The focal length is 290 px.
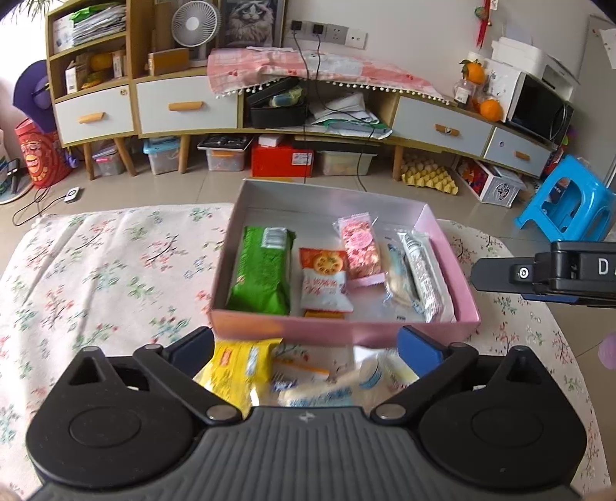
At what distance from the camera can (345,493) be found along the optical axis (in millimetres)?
37

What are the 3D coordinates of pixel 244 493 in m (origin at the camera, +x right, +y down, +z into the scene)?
(-0.010, 0.040, 0.036)

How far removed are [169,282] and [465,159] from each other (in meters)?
1.495

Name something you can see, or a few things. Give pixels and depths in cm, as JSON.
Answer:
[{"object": "pink box", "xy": [347, 328], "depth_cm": 22.9}, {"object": "floral-covered bench", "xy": [116, 270], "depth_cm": 27.3}]

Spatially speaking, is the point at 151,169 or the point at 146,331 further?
the point at 151,169

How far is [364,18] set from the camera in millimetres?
830

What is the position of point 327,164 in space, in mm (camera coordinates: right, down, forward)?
(86, -376, 1067)

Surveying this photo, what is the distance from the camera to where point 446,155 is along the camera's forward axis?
1.319m

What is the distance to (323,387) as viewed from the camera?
19.2 cm

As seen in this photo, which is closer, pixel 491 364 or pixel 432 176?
pixel 491 364

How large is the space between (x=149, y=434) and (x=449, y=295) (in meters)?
0.297

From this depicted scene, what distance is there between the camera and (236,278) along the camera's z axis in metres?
0.260

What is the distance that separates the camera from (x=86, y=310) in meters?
0.232

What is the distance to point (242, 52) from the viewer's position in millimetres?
772

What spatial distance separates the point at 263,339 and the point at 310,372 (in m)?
0.050

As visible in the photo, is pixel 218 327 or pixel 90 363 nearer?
pixel 90 363

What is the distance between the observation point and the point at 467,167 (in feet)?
4.118

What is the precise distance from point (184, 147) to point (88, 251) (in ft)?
2.625
